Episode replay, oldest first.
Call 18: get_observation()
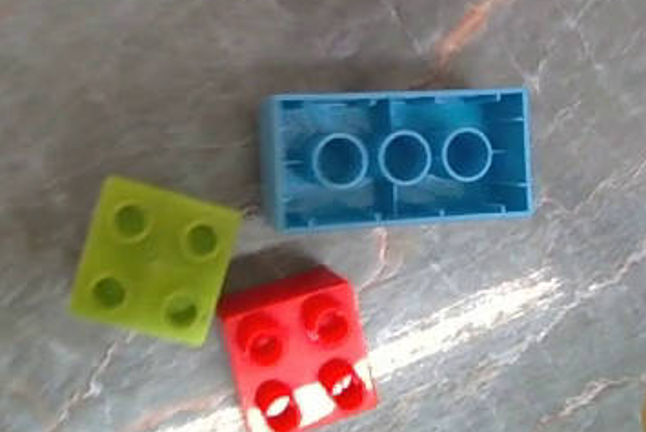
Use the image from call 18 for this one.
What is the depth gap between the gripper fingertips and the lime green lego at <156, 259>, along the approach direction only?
60 mm
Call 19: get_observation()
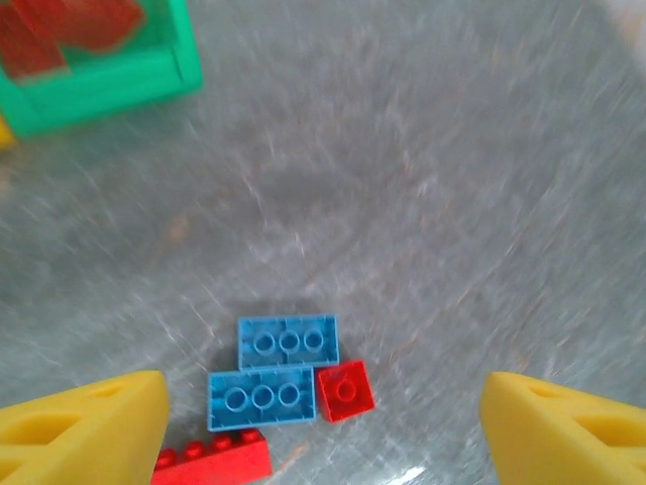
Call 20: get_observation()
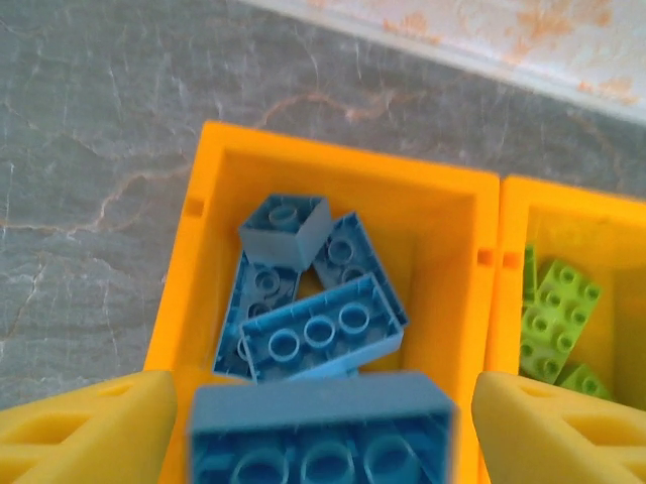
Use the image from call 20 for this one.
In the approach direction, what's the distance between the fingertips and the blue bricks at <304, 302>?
72 mm
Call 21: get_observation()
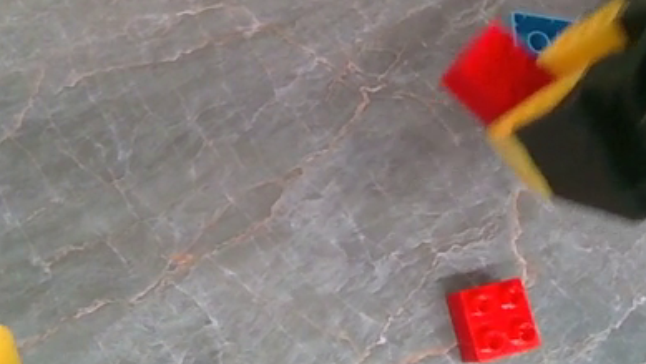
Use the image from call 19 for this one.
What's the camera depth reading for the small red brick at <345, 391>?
255 mm
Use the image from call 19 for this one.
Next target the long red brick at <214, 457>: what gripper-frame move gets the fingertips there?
59 mm to the left, 127 mm down and 73 mm forward
